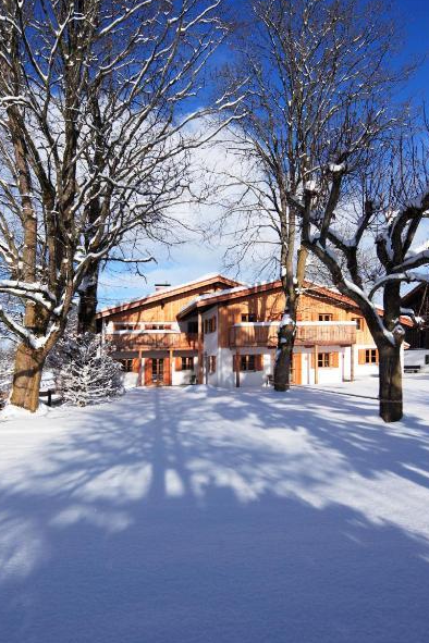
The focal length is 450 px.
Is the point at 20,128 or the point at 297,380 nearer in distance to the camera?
the point at 20,128

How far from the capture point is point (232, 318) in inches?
1000

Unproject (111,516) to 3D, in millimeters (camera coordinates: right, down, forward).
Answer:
(-1004, 1909, 4283)

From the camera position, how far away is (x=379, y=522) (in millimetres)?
4057

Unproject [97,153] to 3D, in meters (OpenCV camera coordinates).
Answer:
(-3.47, -4.94, 13.69)

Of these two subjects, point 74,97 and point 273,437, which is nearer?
point 273,437

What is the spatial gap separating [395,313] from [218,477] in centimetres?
763

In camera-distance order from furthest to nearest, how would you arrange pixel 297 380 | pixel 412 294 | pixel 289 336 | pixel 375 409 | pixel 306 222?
pixel 412 294
pixel 297 380
pixel 289 336
pixel 375 409
pixel 306 222

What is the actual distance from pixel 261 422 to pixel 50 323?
22.1 ft

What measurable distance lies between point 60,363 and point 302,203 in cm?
985

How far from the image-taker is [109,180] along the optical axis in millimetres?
12294

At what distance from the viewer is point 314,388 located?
68.2ft

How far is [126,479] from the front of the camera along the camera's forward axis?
223 inches

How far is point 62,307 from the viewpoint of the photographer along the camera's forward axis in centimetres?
1245

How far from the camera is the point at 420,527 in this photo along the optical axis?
3.90m

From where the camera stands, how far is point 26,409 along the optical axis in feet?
40.0

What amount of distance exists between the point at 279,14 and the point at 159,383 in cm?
2053

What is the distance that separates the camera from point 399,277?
35.5 ft

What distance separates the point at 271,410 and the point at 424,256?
18.6 ft

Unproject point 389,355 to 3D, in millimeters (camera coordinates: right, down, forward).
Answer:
(4405, 869, 11257)

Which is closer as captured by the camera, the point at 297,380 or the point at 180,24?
the point at 180,24

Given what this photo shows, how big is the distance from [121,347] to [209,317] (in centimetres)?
580

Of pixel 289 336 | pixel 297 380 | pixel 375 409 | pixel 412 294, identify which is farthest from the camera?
pixel 412 294
